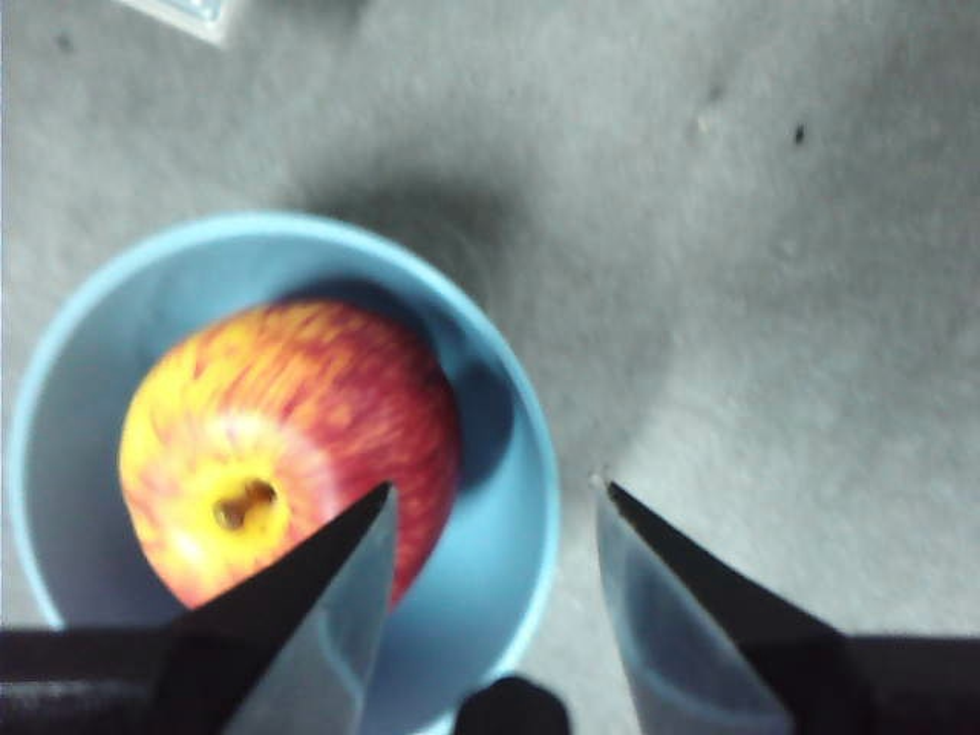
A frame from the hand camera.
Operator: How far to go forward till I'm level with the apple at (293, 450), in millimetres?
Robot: 8mm
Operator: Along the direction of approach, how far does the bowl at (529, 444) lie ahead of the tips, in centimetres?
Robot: 3.1cm
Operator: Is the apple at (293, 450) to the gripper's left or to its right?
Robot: left
